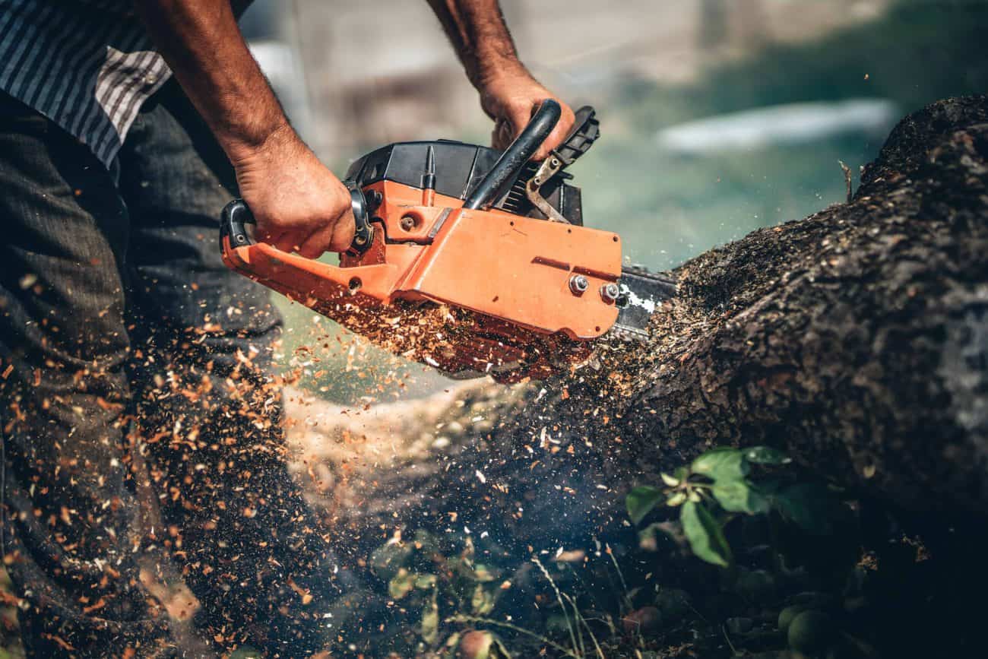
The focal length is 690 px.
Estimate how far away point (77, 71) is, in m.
0.892
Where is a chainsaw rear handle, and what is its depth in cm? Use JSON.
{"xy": [245, 217], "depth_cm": 80.8}
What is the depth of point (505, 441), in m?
1.040
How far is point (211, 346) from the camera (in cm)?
112.8
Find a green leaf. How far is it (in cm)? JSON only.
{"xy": [704, 534], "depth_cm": 59.7}
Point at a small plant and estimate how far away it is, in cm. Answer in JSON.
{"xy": [732, 498], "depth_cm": 60.7}
